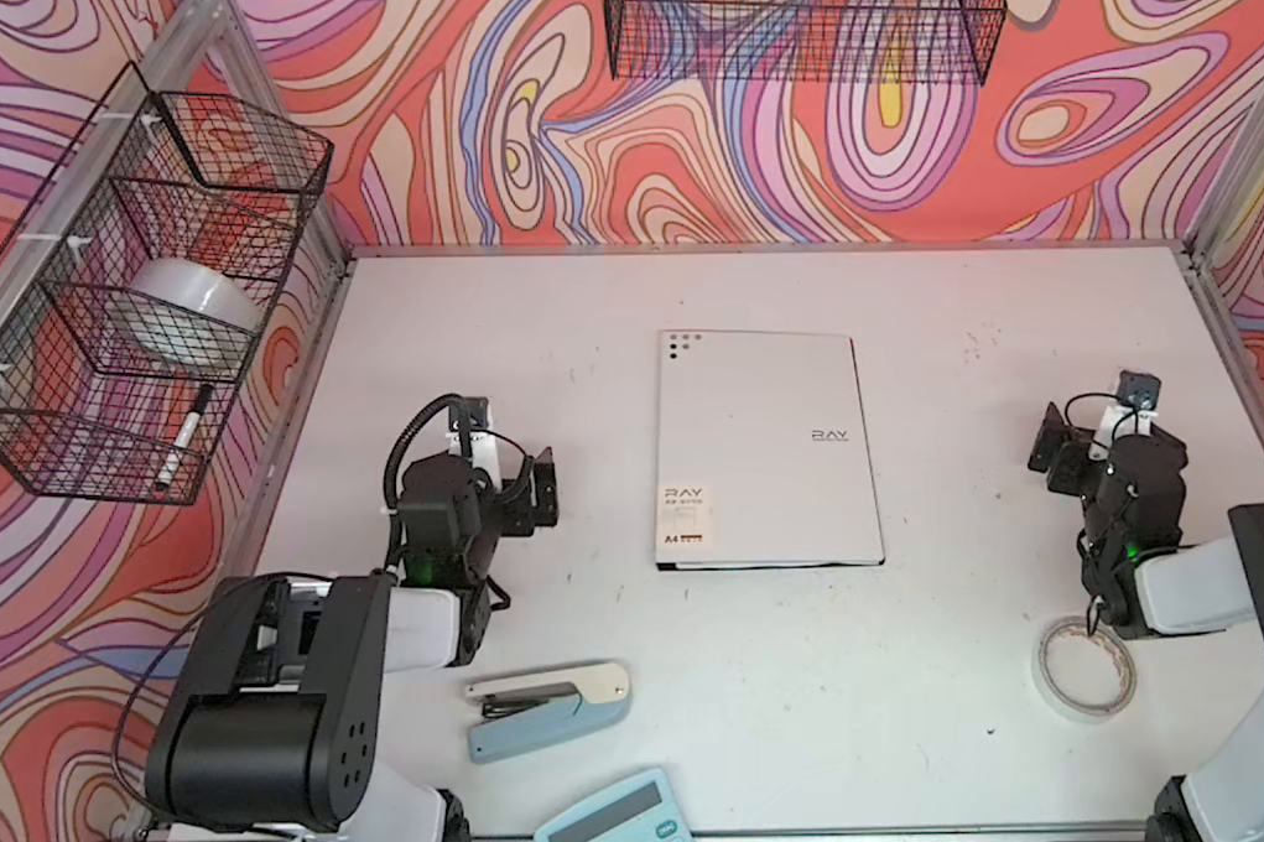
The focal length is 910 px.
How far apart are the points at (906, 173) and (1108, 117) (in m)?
0.256
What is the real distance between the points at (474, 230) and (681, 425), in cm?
44.6
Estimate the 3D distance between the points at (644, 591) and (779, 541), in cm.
14.7
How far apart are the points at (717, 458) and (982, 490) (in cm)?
29.5
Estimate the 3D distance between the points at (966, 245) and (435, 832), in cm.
99.2
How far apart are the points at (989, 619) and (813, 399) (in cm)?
31.0
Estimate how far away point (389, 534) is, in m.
0.744
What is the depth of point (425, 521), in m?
0.719
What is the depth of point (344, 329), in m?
1.151
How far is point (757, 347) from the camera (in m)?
1.118
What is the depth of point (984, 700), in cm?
85.7
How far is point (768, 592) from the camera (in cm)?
92.1
